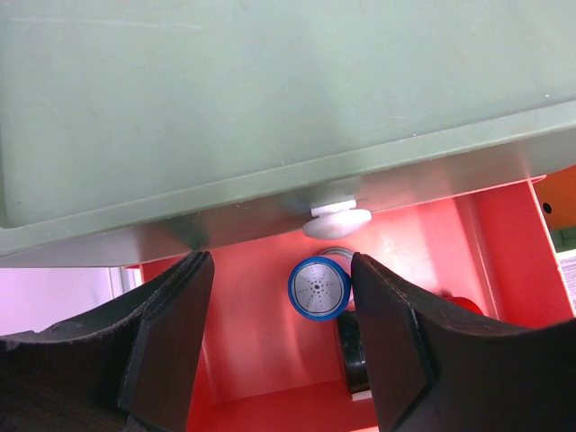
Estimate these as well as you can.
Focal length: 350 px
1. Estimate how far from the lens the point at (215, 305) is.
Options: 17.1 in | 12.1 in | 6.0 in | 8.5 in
8.5 in
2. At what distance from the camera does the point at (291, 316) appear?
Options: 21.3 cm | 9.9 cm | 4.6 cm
21.3 cm
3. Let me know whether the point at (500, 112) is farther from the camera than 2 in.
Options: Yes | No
Yes
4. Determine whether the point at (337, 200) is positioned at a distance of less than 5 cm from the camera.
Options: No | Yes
No
